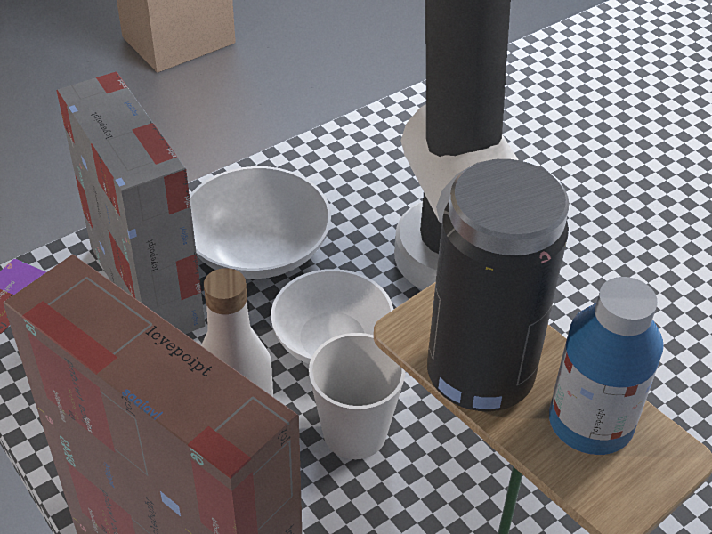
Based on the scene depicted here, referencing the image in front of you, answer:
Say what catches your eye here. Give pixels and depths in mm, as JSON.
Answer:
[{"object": "bottle", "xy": [607, 368], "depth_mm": 576}, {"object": "cup", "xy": [354, 384], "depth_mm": 969}]

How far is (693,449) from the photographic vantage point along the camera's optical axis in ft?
2.078

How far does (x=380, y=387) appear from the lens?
3.148 ft

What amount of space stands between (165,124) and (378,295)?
1299mm

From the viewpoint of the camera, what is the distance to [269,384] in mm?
852

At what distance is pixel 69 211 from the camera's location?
205.4 cm

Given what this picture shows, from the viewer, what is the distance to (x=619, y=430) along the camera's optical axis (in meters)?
0.614

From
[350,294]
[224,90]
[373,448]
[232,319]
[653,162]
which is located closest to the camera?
[232,319]

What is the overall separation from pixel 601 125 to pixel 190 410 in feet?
2.618

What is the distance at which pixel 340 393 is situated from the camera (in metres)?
0.972

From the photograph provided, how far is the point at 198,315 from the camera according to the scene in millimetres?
1039

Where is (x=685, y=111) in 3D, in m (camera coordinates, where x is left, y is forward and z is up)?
(-0.393, 1.302, 0.185)

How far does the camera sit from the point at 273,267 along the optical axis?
1.052 meters

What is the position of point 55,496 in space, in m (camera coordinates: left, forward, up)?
(0.254, 0.923, -0.194)

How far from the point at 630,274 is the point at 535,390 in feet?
1.608

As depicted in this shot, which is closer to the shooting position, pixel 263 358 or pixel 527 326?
pixel 527 326

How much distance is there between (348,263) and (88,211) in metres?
0.263

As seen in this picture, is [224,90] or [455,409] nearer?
[455,409]
